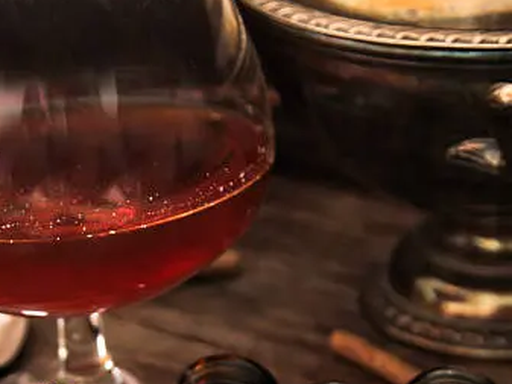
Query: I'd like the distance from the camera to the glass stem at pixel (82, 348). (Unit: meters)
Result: That's 0.667 meters.
